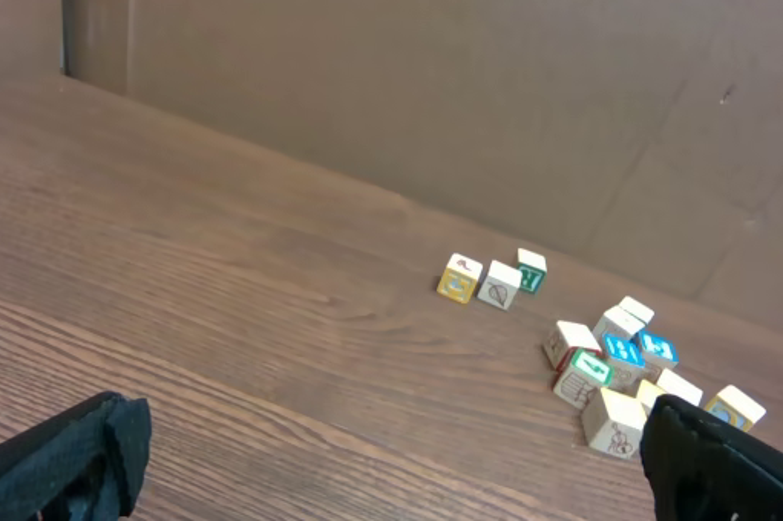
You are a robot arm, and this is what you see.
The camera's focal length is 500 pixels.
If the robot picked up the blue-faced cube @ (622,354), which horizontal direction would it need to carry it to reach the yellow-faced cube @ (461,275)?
left
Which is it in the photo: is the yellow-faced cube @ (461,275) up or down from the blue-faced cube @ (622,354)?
up
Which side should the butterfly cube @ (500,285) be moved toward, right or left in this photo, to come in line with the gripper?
left
